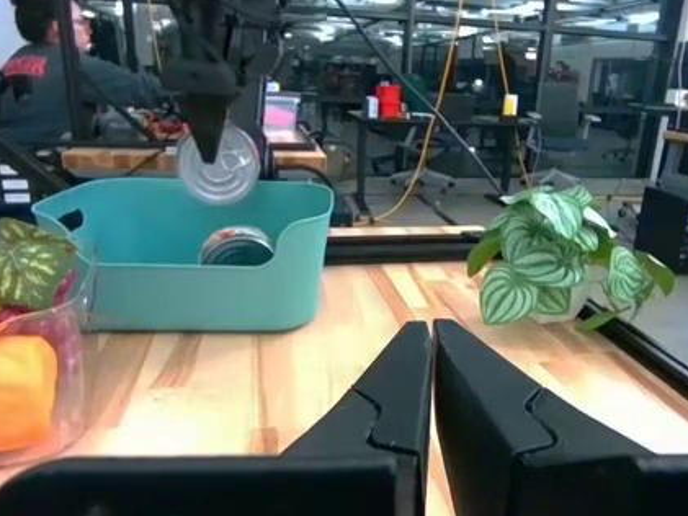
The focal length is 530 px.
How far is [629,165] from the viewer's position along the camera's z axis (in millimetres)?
4899

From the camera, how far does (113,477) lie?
3.6 centimetres

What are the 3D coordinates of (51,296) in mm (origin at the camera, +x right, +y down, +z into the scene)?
(-197, 26, 377)

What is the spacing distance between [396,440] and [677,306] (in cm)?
327.0

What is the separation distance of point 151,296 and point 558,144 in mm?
4810

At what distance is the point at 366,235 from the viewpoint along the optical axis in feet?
2.590

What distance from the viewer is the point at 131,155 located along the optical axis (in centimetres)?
161.7

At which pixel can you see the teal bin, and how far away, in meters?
(180, 280), 0.497 meters

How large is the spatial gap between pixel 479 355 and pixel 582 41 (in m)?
5.323

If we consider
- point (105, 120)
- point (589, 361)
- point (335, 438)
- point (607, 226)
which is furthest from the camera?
point (105, 120)

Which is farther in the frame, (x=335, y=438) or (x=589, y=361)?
(x=589, y=361)

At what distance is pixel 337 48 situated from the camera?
4292 mm

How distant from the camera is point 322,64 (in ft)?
14.123

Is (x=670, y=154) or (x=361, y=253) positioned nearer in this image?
(x=361, y=253)

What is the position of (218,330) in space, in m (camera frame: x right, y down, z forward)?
(-0.122, 0.071, 0.535)

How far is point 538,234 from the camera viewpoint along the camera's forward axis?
51.9 centimetres

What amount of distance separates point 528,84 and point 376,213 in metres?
1.852

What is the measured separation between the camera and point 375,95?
4.216 m
